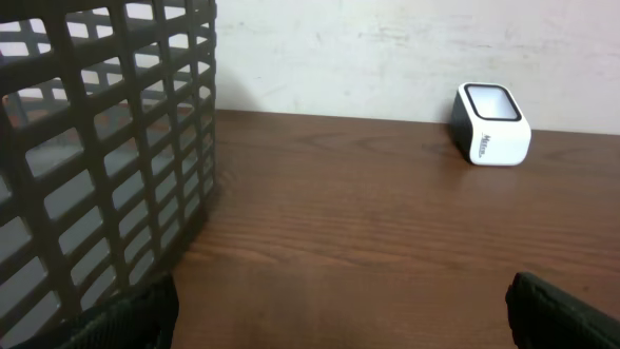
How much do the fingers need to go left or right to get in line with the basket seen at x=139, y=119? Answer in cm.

11.5cm to the left.

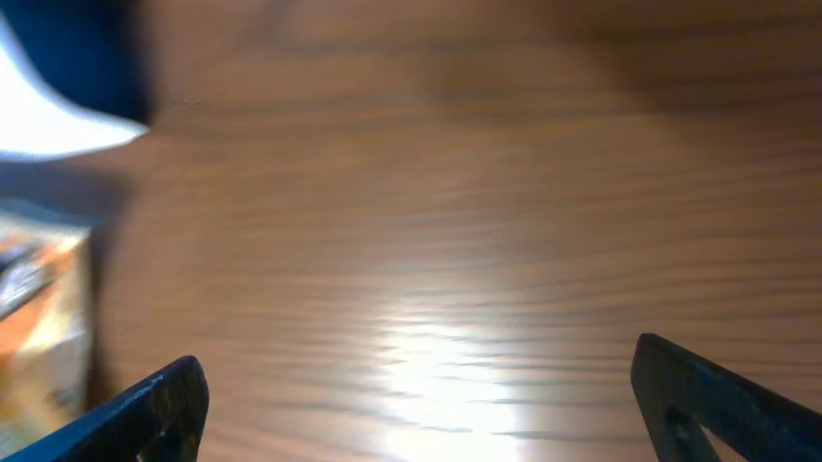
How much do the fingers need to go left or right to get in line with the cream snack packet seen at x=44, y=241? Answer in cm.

18.7cm to the left.

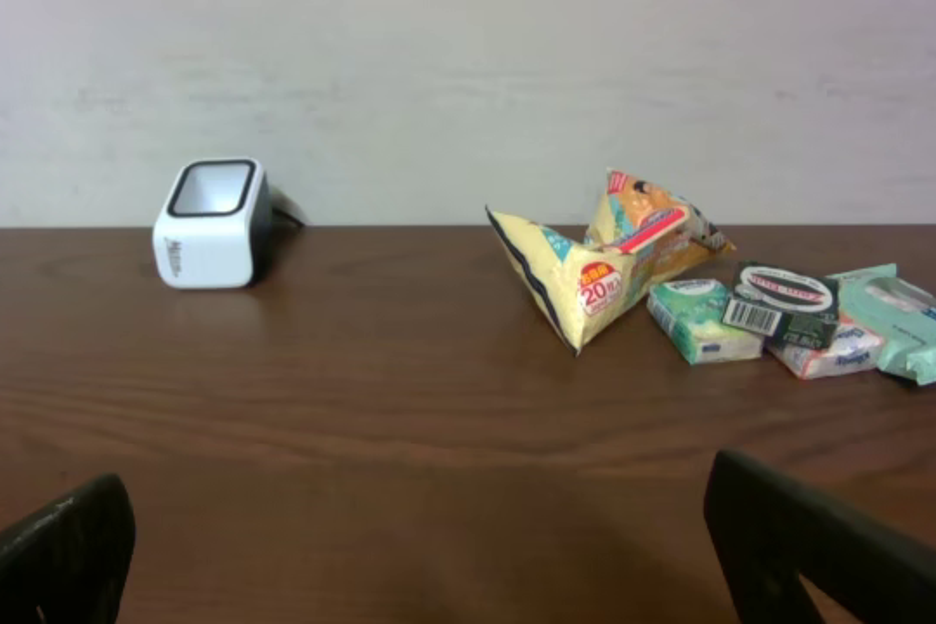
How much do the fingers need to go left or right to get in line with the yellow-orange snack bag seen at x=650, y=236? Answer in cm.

18.6cm to the right.

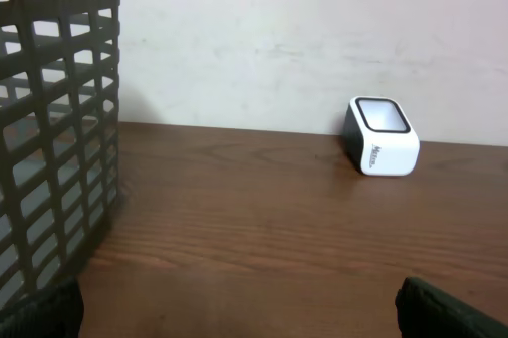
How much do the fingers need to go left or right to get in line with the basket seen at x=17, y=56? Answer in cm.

11.0cm to the left.

